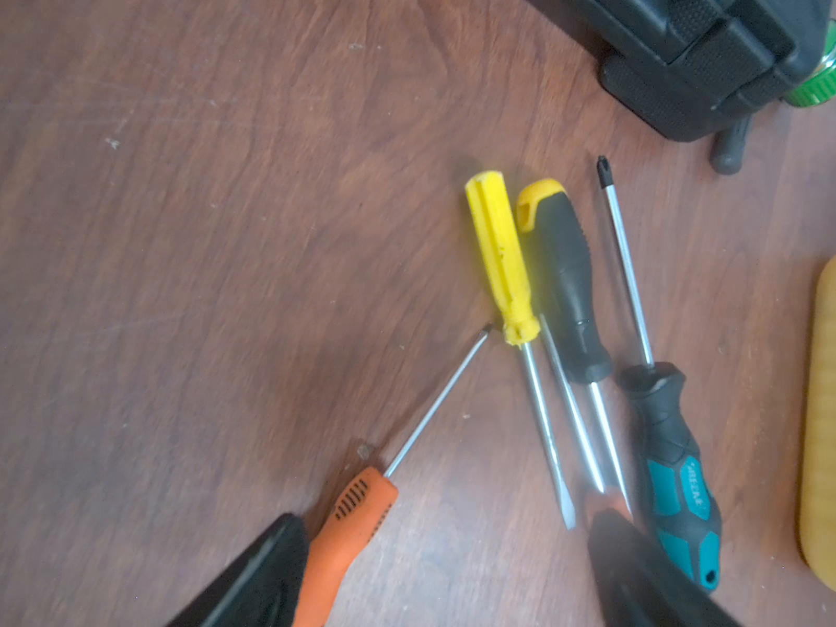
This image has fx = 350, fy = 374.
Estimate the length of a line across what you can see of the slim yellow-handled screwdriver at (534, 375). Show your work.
True size ≈ 16.4 cm
Edge pixels: (481, 173), (574, 526)
Size in pixels = √((574 - 481)² + (526 - 173)²) = 365 px
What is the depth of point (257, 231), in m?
0.129
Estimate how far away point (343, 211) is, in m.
0.140
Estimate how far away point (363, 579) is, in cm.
14.0
